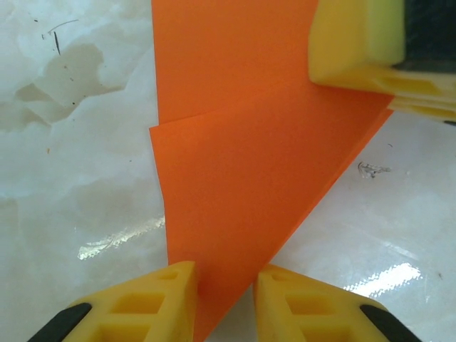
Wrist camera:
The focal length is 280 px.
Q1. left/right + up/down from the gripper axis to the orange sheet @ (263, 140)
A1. Right 0.013 m; up 0.039 m.

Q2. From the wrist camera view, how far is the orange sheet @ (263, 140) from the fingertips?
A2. About 0.048 m.

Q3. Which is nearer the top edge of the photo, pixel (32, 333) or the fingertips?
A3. The fingertips.

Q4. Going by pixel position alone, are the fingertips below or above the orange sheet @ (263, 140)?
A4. Below.

